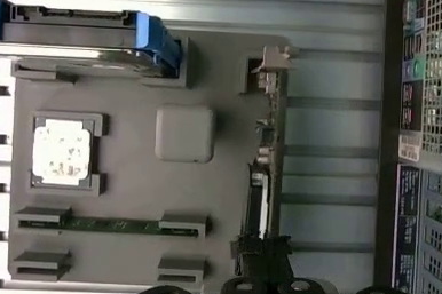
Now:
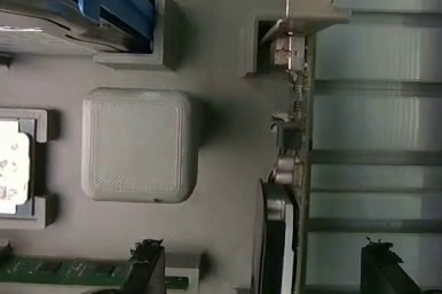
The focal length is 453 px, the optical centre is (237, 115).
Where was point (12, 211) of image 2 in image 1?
[76, 183]
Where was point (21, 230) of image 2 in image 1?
[80, 197]
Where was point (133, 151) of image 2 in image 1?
[183, 135]
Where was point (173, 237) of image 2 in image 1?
[186, 205]
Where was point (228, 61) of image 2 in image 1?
[227, 82]
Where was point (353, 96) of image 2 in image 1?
[313, 109]
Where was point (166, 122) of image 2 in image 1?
[201, 121]
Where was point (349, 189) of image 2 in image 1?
[310, 173]
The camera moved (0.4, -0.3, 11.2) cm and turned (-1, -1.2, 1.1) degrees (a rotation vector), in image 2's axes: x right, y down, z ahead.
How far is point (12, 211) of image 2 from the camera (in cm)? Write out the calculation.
Match in image 1: (76, 183)
Lens distortion: small
With the camera's turn undone = (76, 183) rotated by (1, 1.2, -1.1) degrees = (88, 177)
Parallax in x = 88 − 12 = 76 px
Pixels from centre = 88 − 237 = -149 px
Depth = (focal length × move right − pixels from centre × move ahead) / parallax = (453 × 0.4 − (-149) × 11.2) / 76 = (181.2 − (-1668.8)) / 76 = 1850 / 76 = 24.3 cm
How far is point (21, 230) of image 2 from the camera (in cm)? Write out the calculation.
Match in image 1: (80, 197)
Lens distortion: small
With the camera's turn undone = (80, 197) rotated by (1, 1.2, -1.1) degrees = (93, 191)
Parallax in x = 93 − 21 = 72 px
Pixels from centre = 93 − 237 = -144 px
Depth = (focal length × move right − pixels from centre × move ahead) / parallax = (453 × 0.4 − (-144) × 11.2) / 72 = (181.2 − (-1612.8)) / 72 = 1794 / 72 = 24.9 cm
